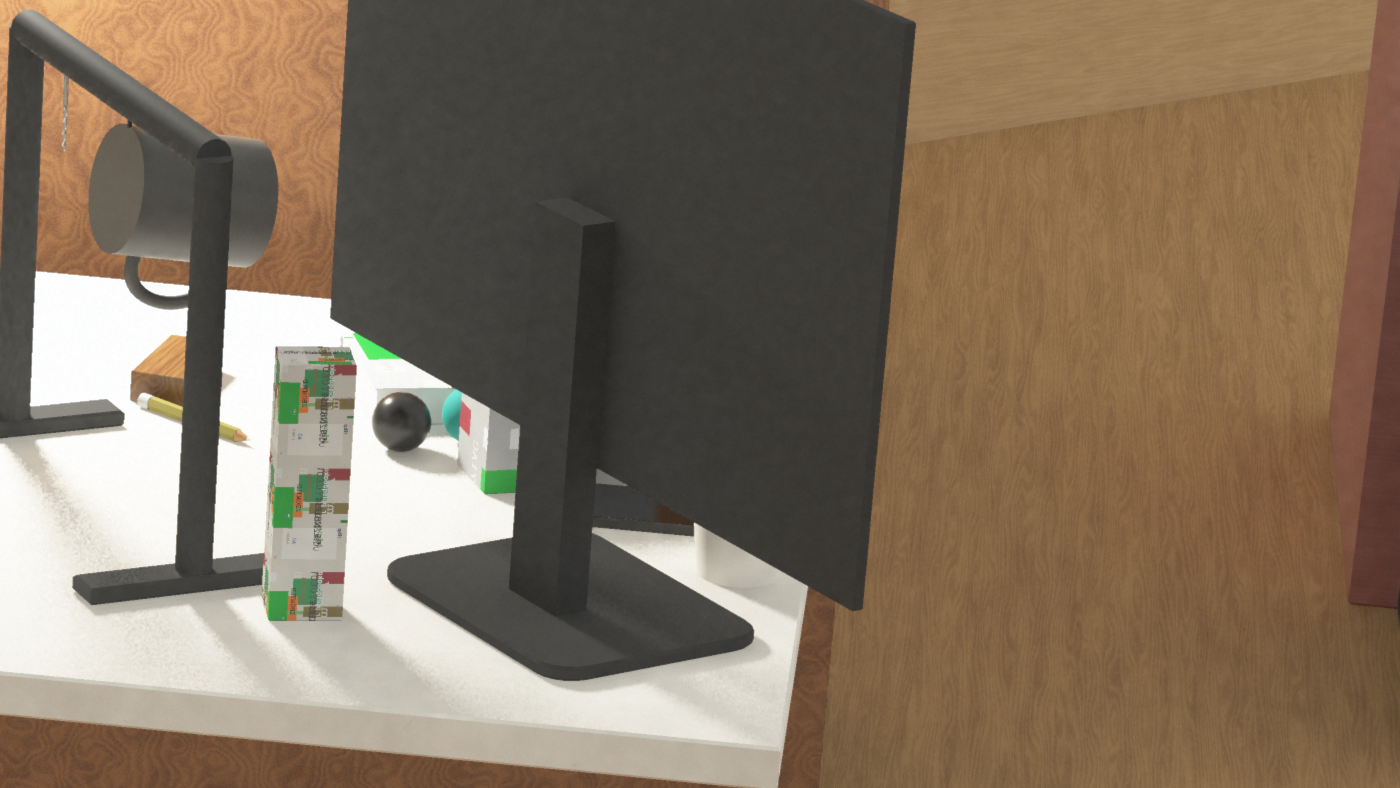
**distance from the ball @ (401, 421) to the box @ (309, 483)?
[A] 0.2 m
[B] 0.3 m
[C] 0.7 m**
[B]

**distance from the monitor @ (633, 287) to the mug @ (161, 202)?
[A] 0.5 m
[B] 0.3 m**
[B]

**distance from the surface at (248, 567) to the surface at (1388, 301)?
[A] 0.3 m
[B] 2.6 m
[C] 0.6 m
[D] 1.3 m**
[B]

**distance from the surface at (963, 215) to the surface at (1296, 325)?
[A] 0.6 m
[B] 1.0 m**
[A]

**distance from the surface at (366, 204) to the surface at (355, 534)?
[A] 0.3 m
[B] 0.2 m
[C] 0.8 m
[D] 0.5 m**
[B]

**depth from camera for the mug @ (161, 202)
[A] 3.8 m
[B] 1.1 m
[C] 2.0 m
[D] 0.6 m**
[A]

